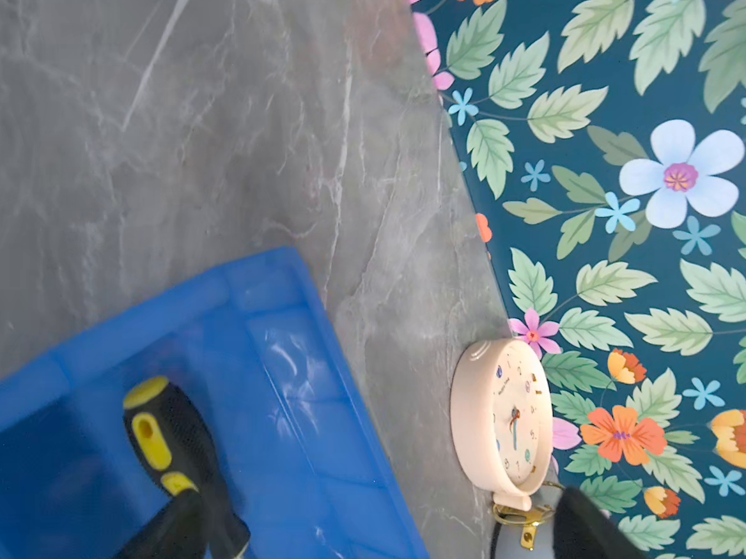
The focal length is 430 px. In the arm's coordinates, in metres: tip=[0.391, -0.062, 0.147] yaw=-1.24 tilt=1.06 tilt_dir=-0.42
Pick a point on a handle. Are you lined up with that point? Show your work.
Handle: at (174, 438)
Where the gripper would land if lowered vertically: (143, 455)
Offset right in the picture ≈ 0.008 m
Offset up in the picture ≈ 0.006 m
Picture right, in the arm's axes = (cos(yaw), sin(yaw)) = (cos(-1.24), sin(-1.24)) = (0.325, -0.946)
Picture up, in the arm's axes = (-sin(yaw), cos(yaw)) = (0.946, 0.325)
Move = offset right · picture right + offset up · picture up = 0.008 · (0.325, -0.946) + 0.006 · (0.946, 0.325) = (0.008, -0.006) m
Goal = tip + move = (0.391, -0.062) + (0.008, -0.006) = (0.399, -0.068) m
Distance to move = √(0.008² + (-0.006)²) = 0.010 m
Lined up (within 0.02 m)? 0.010 < 0.02, so yes
